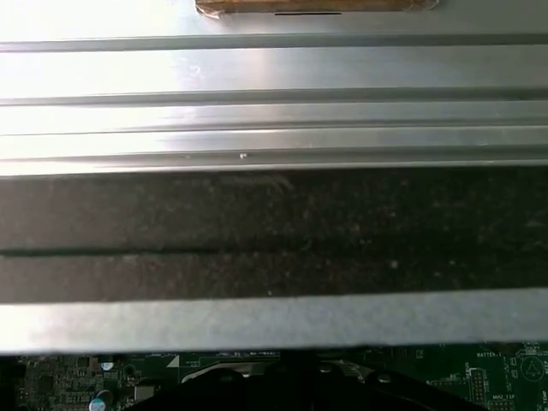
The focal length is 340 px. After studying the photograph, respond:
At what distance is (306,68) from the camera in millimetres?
223

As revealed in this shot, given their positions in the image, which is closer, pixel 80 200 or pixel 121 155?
pixel 80 200

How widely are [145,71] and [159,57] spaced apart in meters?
0.013

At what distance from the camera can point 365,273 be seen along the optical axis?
3.5 cm

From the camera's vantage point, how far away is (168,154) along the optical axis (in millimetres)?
218

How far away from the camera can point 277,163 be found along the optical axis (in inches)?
8.59

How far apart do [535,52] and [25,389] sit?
14.44 inches

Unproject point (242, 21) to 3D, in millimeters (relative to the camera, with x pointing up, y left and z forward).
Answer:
(126, 20, 225)

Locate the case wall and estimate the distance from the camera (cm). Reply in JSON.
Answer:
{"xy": [274, 232], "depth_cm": 3.5}

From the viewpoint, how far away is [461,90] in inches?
8.76

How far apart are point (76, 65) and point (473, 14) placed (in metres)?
0.269

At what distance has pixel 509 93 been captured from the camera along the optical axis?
22.3 centimetres

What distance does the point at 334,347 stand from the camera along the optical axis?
1.38 inches

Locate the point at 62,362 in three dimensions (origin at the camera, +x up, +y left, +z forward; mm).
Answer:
(-79, 110, 174)

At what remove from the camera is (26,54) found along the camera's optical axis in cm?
22.3

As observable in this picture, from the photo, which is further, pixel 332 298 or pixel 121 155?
pixel 121 155

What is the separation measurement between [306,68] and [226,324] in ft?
0.715

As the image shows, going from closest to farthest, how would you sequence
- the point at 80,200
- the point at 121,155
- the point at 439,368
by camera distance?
1. the point at 80,200
2. the point at 439,368
3. the point at 121,155
